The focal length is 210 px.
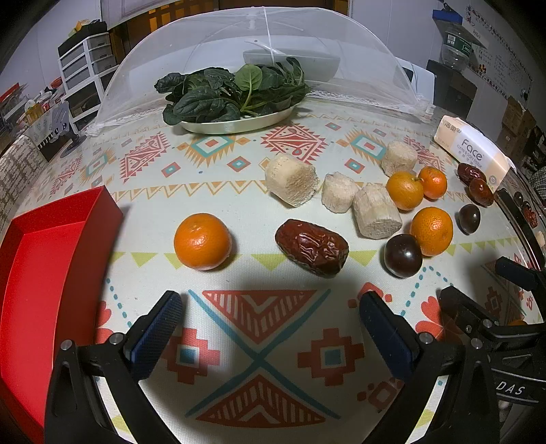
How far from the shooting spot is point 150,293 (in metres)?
0.115

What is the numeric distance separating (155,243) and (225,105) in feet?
0.562

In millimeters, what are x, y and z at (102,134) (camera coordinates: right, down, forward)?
(-333, -191, 280)

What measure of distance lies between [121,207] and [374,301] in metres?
0.212

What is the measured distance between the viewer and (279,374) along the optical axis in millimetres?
90

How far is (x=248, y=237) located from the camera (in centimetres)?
14.1

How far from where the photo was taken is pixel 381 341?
7.9 centimetres

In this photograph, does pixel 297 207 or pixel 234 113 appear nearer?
pixel 297 207

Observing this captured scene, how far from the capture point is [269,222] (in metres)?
0.148

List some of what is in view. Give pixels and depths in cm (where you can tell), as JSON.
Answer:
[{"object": "mandarin", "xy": [201, 240], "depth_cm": 10.7}, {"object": "table", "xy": [259, 345], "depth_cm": 10.0}, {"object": "red tray", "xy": [51, 259]}, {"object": "red date", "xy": [312, 246], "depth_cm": 11.0}]

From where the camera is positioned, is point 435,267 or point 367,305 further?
point 435,267

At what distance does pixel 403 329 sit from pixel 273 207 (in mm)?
119

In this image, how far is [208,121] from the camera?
208mm

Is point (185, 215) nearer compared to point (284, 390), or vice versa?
point (284, 390)

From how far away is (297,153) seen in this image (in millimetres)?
201

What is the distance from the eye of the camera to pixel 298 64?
0.783 ft

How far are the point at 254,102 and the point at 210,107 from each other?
2.24 inches

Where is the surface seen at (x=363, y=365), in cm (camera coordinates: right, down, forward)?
(5.1, 7.4, 9.0)
